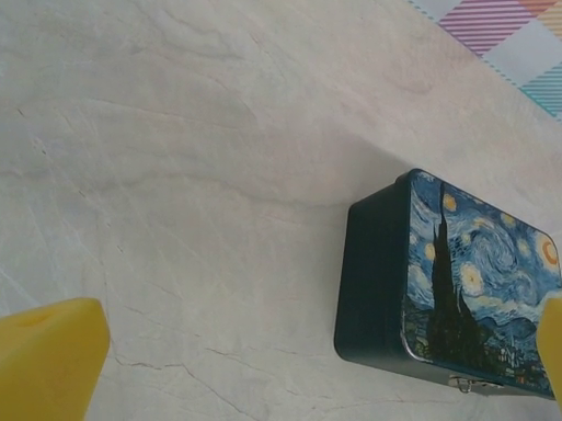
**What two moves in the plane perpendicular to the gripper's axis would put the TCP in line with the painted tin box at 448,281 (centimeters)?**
right 8.5 centimeters, then down 12.4 centimeters

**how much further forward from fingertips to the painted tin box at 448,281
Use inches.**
6.0 inches

